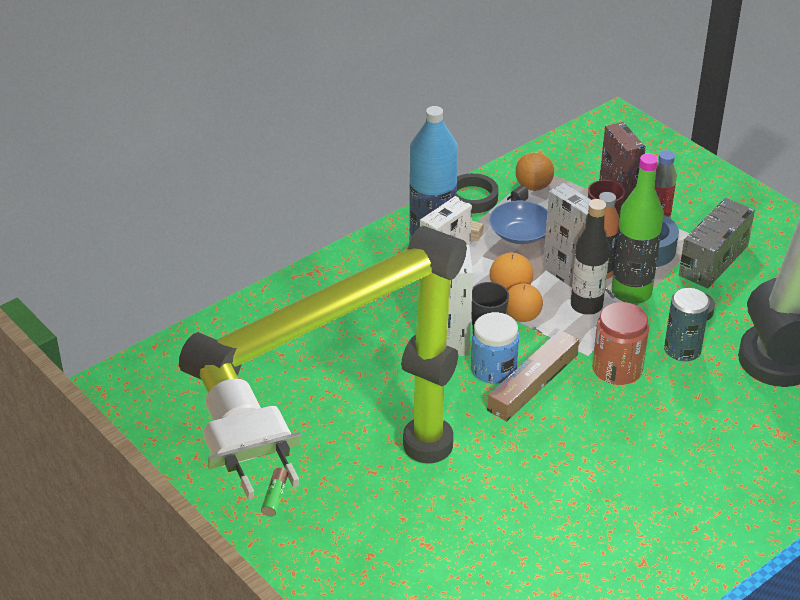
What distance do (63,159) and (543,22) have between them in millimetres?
1705

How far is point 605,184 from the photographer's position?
3006mm

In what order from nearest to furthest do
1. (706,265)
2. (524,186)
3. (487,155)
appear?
1. (706,265)
2. (524,186)
3. (487,155)

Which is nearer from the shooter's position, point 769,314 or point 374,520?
point 374,520

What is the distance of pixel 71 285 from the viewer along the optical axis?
431.5cm

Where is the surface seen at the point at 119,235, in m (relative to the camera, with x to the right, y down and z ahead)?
(-0.800, -0.184, 4.480)

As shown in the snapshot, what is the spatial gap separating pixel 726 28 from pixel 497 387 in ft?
5.816

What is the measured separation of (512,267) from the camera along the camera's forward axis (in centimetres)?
285.6

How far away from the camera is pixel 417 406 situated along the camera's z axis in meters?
2.533

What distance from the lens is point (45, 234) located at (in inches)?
176.50

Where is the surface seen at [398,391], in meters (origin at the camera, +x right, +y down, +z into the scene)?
(-0.003, 0.158, 2.715)

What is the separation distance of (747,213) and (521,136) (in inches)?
76.94

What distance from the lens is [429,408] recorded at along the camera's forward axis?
2523 millimetres

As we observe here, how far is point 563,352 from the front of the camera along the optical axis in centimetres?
273.2

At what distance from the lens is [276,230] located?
449.9 cm

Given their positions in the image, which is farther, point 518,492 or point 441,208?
point 441,208

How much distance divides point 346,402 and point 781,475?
73.5 centimetres
